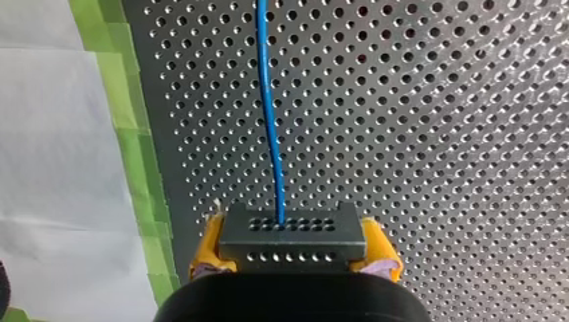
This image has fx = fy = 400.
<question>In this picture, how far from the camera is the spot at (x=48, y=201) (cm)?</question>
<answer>52.7 centimetres</answer>
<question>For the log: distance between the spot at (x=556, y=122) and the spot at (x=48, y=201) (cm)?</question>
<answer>58.3 centimetres</answer>
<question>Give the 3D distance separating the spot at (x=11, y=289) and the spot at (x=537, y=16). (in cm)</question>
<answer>78.1 centimetres</answer>
